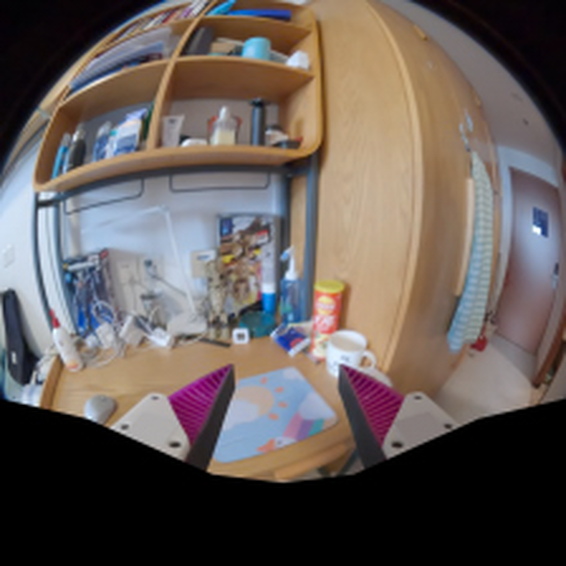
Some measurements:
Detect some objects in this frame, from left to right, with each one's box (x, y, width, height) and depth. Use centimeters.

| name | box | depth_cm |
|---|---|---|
| white desk lamp | [96, 207, 111, 129] | 70.1 |
| white bottle | [210, 106, 28, 41] | 40.1 |
| blue mouse pad | [215, 366, 124, 96] | 41.3 |
| small white cube | [232, 328, 18, 16] | 64.5 |
| black cylindrical bottle | [250, 99, 18, 48] | 43.2 |
| blue snack package | [270, 323, 41, 33] | 63.4 |
| blue spray bottle | [280, 248, 21, 75] | 70.4 |
| red chip can | [311, 280, 33, 79] | 51.4 |
| white mug | [326, 331, 50, 45] | 52.3 |

